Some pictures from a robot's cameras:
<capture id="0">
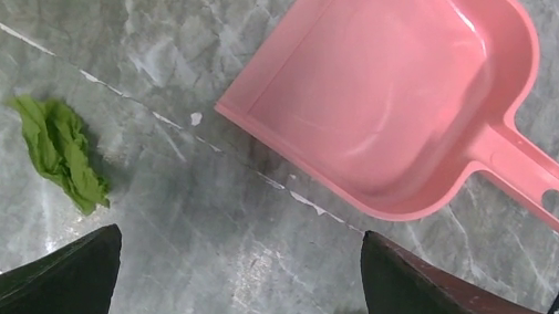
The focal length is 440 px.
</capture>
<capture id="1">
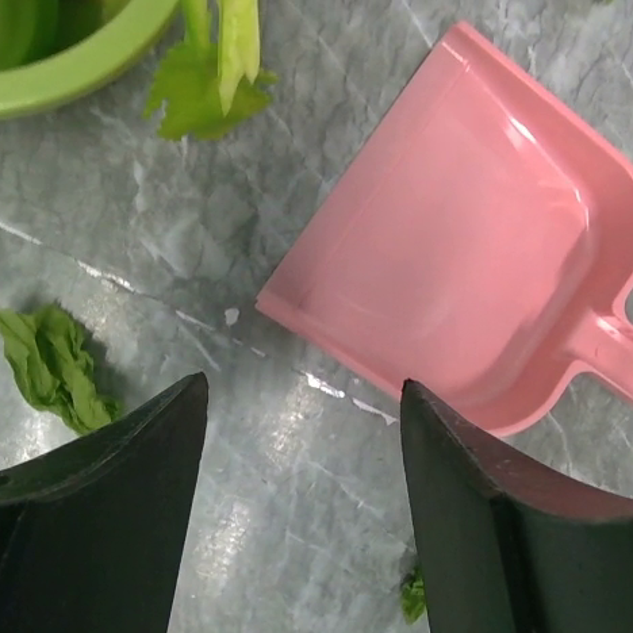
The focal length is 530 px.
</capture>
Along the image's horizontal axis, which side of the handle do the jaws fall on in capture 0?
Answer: left
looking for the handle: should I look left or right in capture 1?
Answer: right
